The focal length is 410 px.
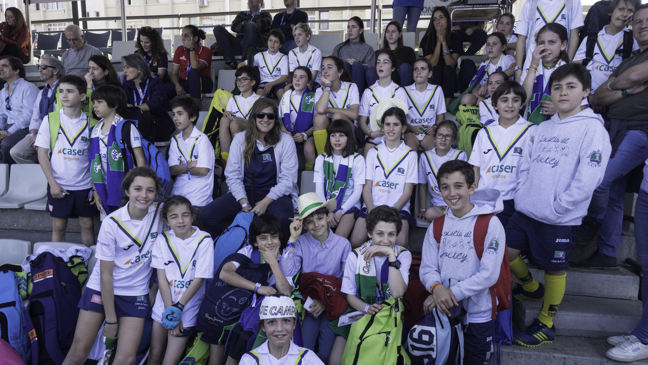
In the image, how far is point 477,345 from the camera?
7.44 feet

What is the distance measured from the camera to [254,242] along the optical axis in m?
2.70

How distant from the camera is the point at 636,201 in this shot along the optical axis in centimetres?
248

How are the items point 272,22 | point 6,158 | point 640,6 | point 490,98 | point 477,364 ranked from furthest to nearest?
point 272,22
point 6,158
point 490,98
point 640,6
point 477,364

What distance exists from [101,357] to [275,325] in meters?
1.28

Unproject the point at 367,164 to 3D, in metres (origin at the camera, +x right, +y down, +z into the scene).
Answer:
(0.36, -0.15, 3.41)

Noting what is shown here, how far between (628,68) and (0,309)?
14.5ft

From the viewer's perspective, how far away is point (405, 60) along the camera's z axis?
4996 mm

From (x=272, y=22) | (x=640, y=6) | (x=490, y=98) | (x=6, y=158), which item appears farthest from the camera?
(x=272, y=22)

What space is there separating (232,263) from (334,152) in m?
1.34

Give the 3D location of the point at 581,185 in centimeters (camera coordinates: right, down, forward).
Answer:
(141, 2, 227)

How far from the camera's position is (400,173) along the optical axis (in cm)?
332

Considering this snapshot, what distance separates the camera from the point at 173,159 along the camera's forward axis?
3.65 m

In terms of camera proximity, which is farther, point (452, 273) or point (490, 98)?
point (490, 98)

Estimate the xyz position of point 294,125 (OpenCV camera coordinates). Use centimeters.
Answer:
(-30, -58, 421)

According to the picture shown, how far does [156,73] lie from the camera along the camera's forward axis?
17.0ft

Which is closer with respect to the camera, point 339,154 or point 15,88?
point 339,154

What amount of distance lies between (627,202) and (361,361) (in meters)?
2.69

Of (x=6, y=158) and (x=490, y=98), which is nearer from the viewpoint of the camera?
(x=490, y=98)

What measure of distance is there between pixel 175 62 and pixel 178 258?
3.62 metres

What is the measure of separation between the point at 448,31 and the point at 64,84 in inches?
163

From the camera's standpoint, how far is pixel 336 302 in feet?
8.02

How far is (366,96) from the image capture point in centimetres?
427
